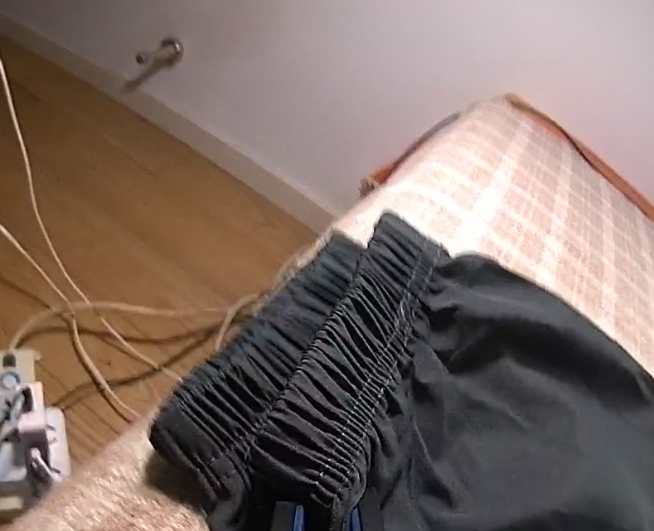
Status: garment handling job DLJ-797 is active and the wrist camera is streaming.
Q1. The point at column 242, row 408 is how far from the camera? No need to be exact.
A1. 5 inches

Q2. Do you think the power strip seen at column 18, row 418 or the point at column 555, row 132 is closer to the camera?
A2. the power strip seen at column 18, row 418

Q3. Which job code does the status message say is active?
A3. The active job code is DLJ-797.

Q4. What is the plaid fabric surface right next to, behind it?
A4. a plain pale wall

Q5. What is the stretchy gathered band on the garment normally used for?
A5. It holds the garment snugly around the wearer's waist.

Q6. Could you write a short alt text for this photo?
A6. A dark garment with a gathered elastic waistband lies on a checked fabric surface above a wooden floor.

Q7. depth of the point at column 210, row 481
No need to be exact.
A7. 5 inches

